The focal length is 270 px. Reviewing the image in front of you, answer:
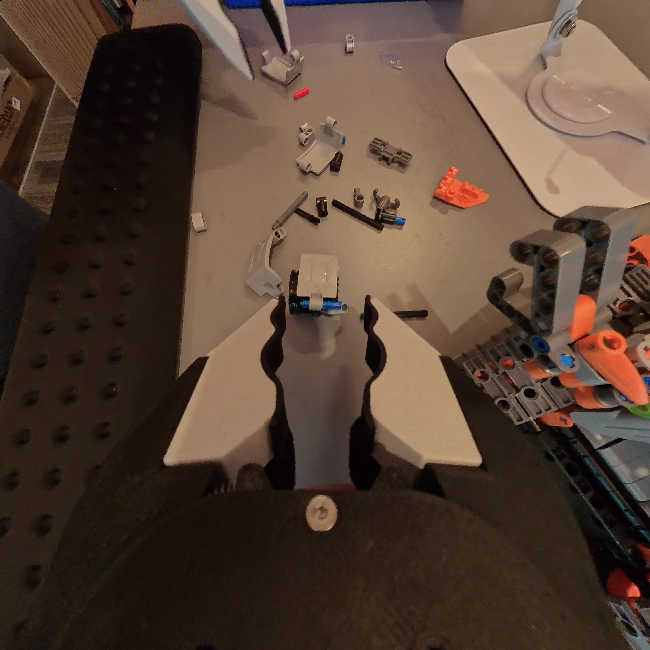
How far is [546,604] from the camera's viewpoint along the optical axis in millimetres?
40

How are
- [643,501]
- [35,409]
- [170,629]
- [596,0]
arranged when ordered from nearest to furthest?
[170,629], [643,501], [35,409], [596,0]

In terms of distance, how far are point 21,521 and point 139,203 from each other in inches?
7.84

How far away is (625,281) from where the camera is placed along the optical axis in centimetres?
11.7

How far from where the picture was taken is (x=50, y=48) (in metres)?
0.48

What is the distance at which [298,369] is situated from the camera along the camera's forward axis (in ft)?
0.60

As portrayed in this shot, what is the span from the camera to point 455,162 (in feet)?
0.77

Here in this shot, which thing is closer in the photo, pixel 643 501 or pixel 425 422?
pixel 425 422

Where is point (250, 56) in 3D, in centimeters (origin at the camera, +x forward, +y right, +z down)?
(28.0, -7.6, -27.5)

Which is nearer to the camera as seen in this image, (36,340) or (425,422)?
(425,422)

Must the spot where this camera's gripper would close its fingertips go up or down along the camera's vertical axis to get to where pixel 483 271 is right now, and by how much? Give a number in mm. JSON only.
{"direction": "up", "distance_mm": 25}

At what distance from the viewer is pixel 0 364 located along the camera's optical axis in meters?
0.17

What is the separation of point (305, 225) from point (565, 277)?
7.01 inches

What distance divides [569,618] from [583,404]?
83mm

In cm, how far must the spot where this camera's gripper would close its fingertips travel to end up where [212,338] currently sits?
9.1

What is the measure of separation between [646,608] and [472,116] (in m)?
0.34

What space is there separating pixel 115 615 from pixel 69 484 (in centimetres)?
15.6

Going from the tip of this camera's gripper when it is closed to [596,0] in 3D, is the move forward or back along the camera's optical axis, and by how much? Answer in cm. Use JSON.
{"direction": "forward", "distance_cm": 14.7}

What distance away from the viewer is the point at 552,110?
0.24 metres

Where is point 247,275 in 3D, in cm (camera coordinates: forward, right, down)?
(19.4, -5.5, -3.5)

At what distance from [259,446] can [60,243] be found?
0.23 metres

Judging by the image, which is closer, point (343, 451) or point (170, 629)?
point (170, 629)

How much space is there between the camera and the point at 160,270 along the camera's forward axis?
0.19 meters

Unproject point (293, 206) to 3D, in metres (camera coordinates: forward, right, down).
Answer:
(0.218, -0.025, -0.095)

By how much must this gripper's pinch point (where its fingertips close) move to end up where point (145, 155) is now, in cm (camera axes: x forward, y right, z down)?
(6.0, -14.1, -11.7)

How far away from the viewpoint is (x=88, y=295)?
0.18 metres

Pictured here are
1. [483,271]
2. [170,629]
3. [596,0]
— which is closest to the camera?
[170,629]
